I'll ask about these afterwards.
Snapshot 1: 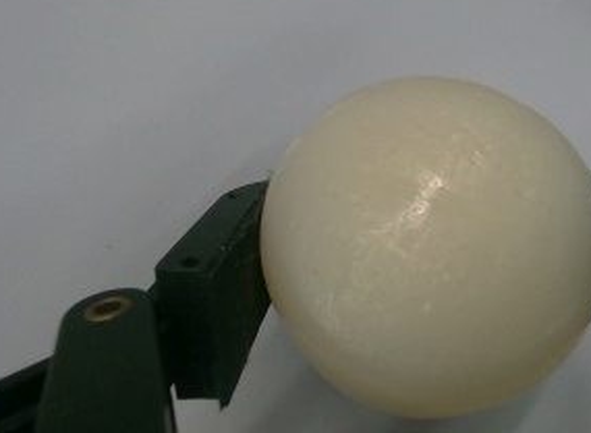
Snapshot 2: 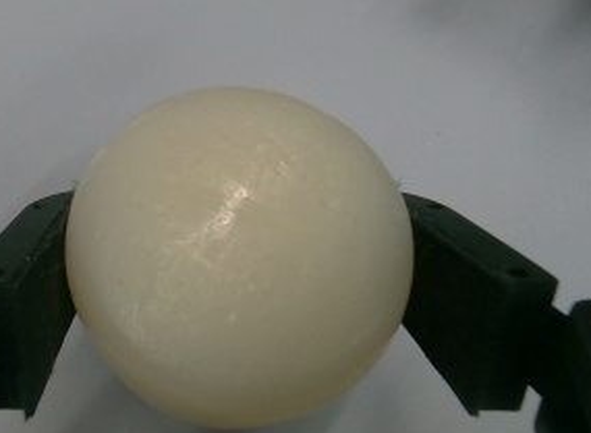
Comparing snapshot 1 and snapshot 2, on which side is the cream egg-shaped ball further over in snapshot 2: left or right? left
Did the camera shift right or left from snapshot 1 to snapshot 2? right
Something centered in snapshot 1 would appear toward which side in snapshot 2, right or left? left
